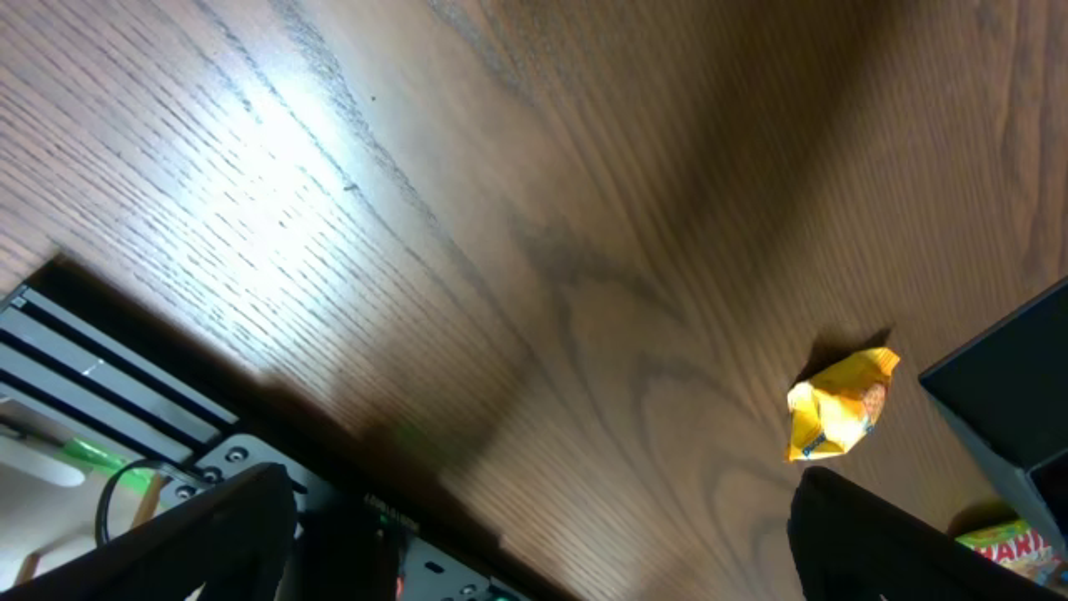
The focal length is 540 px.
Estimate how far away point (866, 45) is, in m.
0.239
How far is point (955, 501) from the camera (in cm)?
45.7
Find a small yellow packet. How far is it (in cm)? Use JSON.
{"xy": [843, 401], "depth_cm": 32.3}
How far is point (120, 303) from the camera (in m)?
0.243
